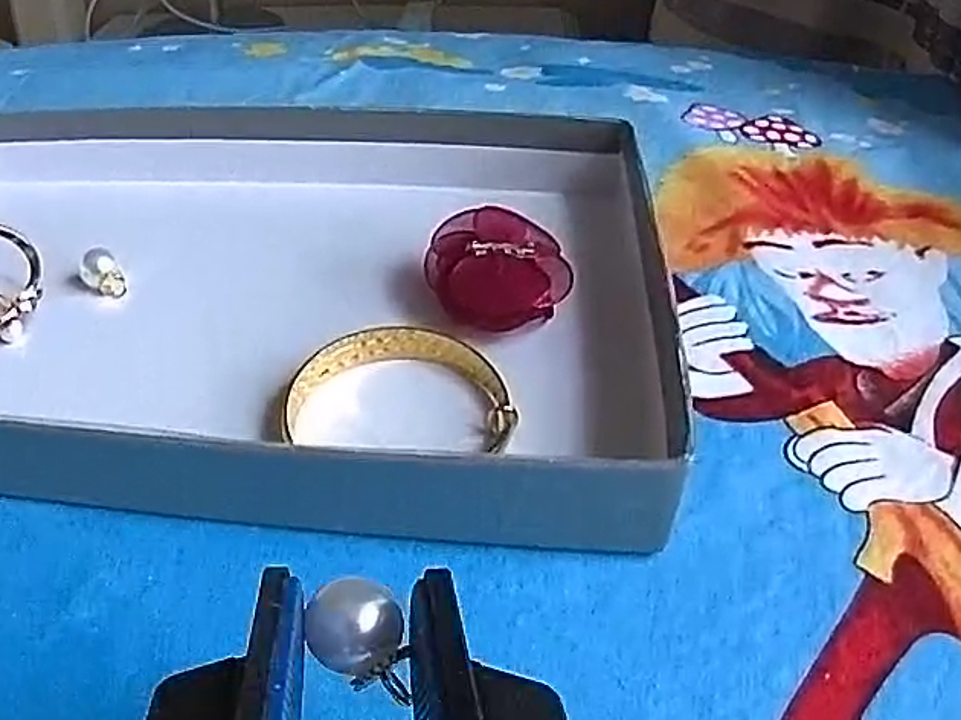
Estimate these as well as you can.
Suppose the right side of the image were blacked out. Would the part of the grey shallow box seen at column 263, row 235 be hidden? no
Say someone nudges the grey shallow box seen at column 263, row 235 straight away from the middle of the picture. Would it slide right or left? left
